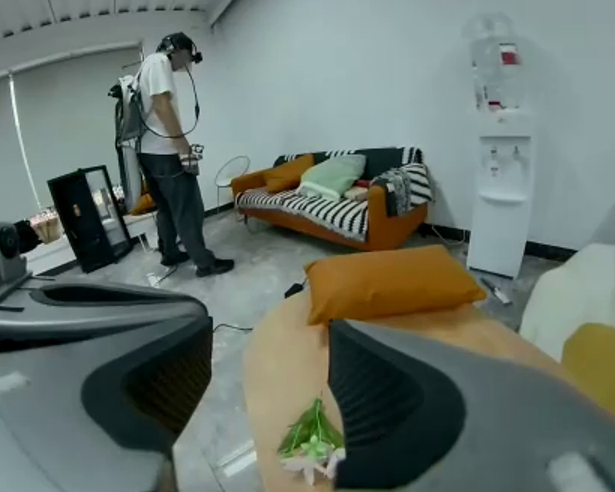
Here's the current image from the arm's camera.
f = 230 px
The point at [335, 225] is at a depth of 52.0 inches.
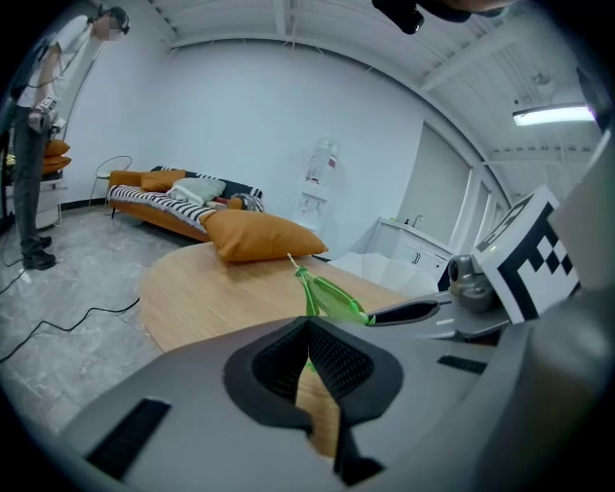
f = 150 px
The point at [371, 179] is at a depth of 60.3 inches.
